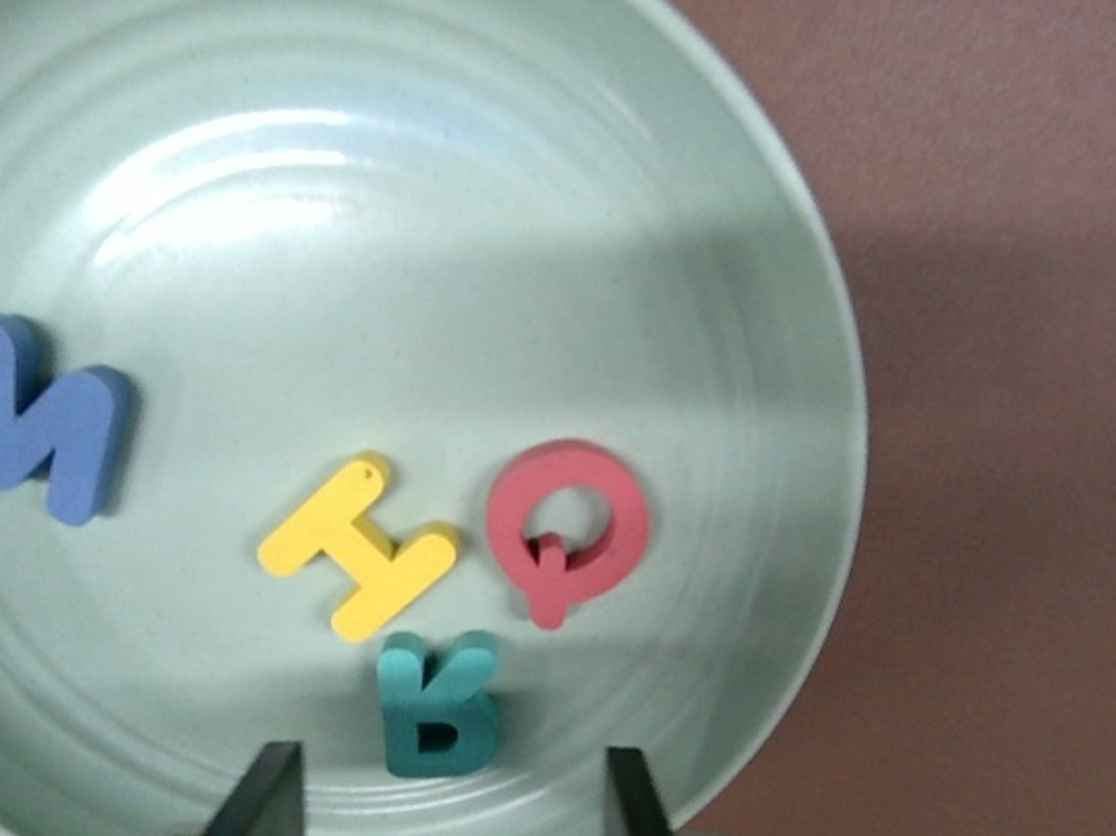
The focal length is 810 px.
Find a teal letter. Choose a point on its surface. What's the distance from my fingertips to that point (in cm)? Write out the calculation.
Where the fingertips would meet: pixel (453, 808), depth ≈ 16.4 cm
Teal letter: pixel (439, 702), depth ≈ 17.4 cm
Ahead = object depth - fingertip depth = 17.4 - 16.4 = 1.0 cm
Right of the fingertips ≈ -0.3 cm
Down from the fingertips ≈ -1.9 cm
Total distance = √(ahead² + right² + down²) = √(1.0² + (-0.3)² + (-1.9)²) = 2.2 cm
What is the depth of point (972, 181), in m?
0.150
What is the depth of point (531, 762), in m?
0.181
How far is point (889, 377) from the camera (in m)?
0.162
